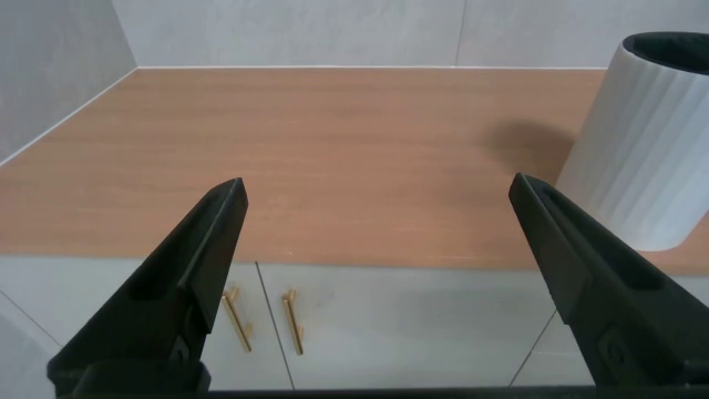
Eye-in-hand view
Question: Depth reading at the point at [530, 116]? Measure in m. A rough figure will do. Digits only.
Answer: 0.66

Question: Checking: how far is the point at [226, 135] from my camera right now? Measure in m. A rough figure will do. Digits only.
Answer: 0.62

Question: When you look at this photo, can you tell me which of the two, the point at [248, 82] or the point at [577, 192], is positioned farther away from the camera that took it?
Answer: point at [248, 82]

Question: Depth order question: does the point at [484, 277] come after the point at [555, 131] going away from the camera?
Answer: Nope.

Question: Under 0.7 m from the camera, the point at [396, 293]?
Answer: Yep.

Question: Using depth, how far is the point at [530, 116] from the point at [577, 192]? Measure in m. A rough figure will do. Digits only.
Answer: 0.29

